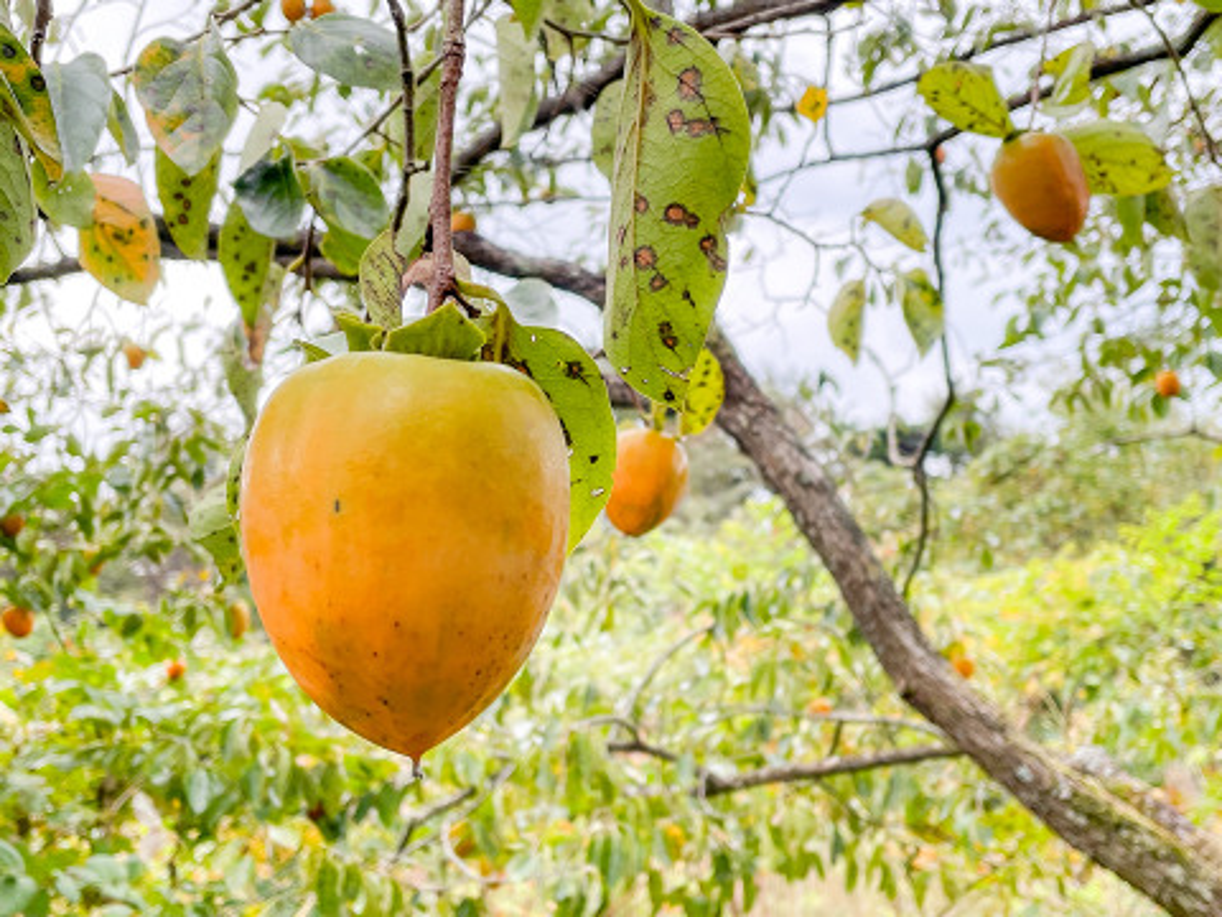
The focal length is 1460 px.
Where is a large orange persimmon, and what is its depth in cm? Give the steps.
Pixel: (406, 536)
Endpoints: (400, 750), (406, 357)
Apparent size = √((406 − 400)² + (750 − 357)²) = 393 px
True size ≈ 8.1 cm
Depth = focal length × true size / apparent size = 1460 × 8.1 / 393 = 30.1 cm
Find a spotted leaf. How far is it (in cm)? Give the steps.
Pixel: (566, 401)
Endpoints: (492, 291), (607, 500)
Apparent size = √((607 − 492)² + (500 − 291)²) = 239 px
True size ≈ 5.8 cm
Depth = focal length × true size / apparent size = 1460 × 5.8 / 239 = 35.4 cm
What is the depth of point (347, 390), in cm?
30.4
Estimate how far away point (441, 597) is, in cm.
29.6
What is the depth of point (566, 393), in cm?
35.4
